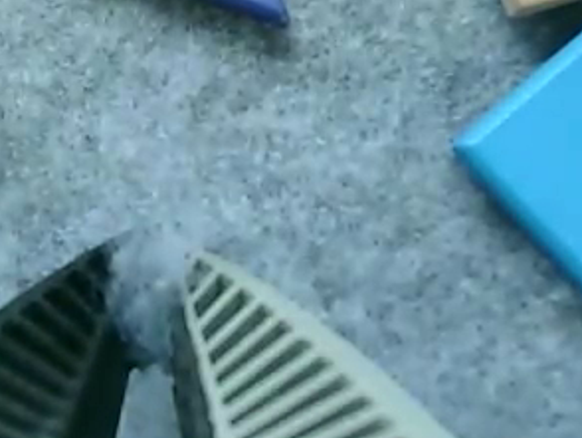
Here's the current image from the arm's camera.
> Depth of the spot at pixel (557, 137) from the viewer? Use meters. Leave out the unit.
0.122
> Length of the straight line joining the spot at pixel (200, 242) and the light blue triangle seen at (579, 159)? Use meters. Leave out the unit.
0.053
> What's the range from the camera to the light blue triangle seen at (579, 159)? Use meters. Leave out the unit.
0.122
